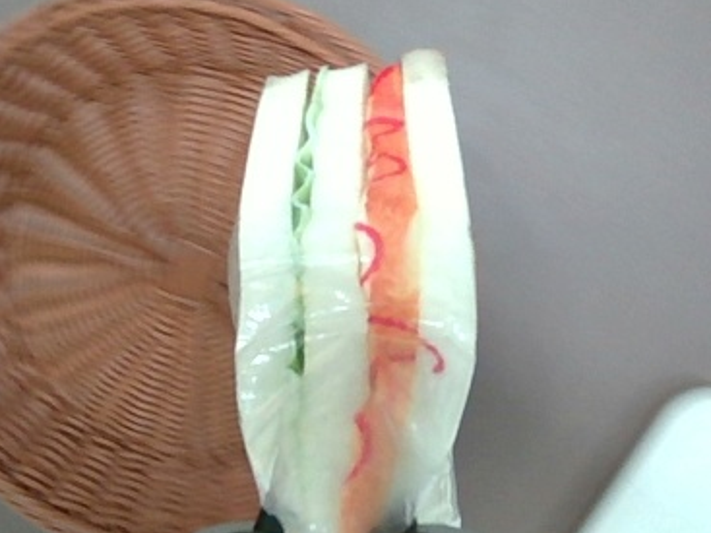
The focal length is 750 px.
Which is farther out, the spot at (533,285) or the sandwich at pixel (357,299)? The spot at (533,285) sits farther back.
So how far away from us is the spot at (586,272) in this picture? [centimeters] Looks like 41.1 centimeters.
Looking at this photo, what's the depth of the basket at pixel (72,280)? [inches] Estimated at 16.7 inches.
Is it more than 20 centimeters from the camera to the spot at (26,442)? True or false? true
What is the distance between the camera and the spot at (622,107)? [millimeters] It's about 398 millimeters away.
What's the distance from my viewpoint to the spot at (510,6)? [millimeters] Roughly 397 millimeters.
